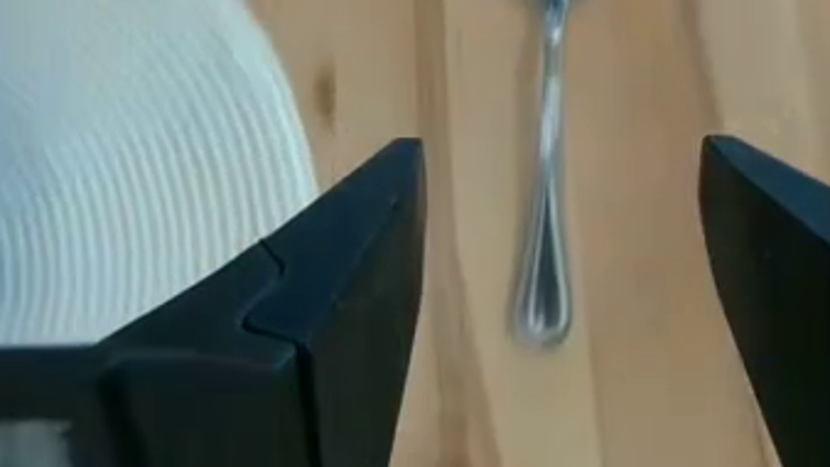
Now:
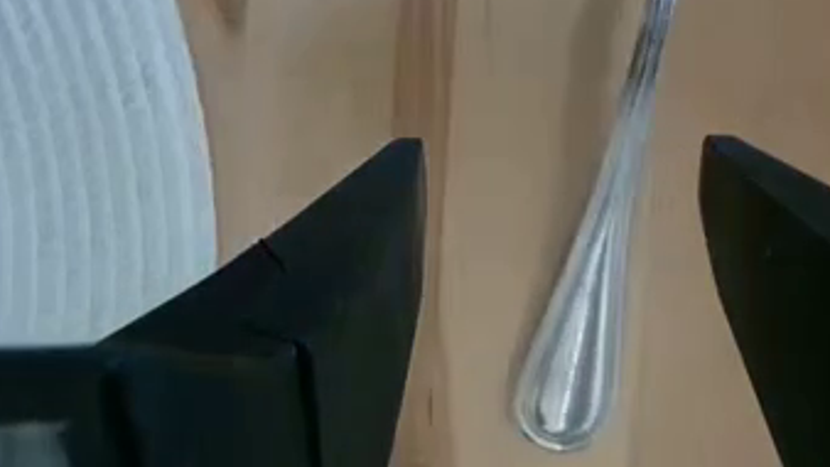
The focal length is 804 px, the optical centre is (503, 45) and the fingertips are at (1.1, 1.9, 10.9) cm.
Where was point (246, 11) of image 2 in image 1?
[335, 102]
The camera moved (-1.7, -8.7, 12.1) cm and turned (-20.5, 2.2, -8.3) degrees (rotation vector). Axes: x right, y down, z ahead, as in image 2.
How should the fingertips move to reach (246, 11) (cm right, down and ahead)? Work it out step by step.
Same point in image 1: (335, 102)
Lens distortion: small
With the camera's turn undone = (335, 102) rotated by (20.5, -2.2, 8.3) degrees = (309, -222)
Shift in y = -222 - 11 = -233 px
Pixels from centre = -222 - 45 = -267 px
Depth = (focal length * move down - pixels from centre * move ahead) / shift = (804 * (-8.7) - (-267) * 12.1) / (-233) = (-6994.8 - (-3230.7)) / (-233) = -3764.1 / (-233) = 16.2 cm
Right of the camera = (x - centre x) * depth / focal length = (246 - 503) * 16.2 / 804 = -5.2 cm
Down from the camera = (y - centre y) * depth / focal length = (11 - 45) * 16.2 / 804 = -0.7 cm
From the fingertips = (right, down, depth) - fingertips = (-5.2, -0.7, 16.2) - (1.1, 1.9, 10.9) = (-6.3, -2.6, 5.3) cm
Would closing now pinch that exact spot? no
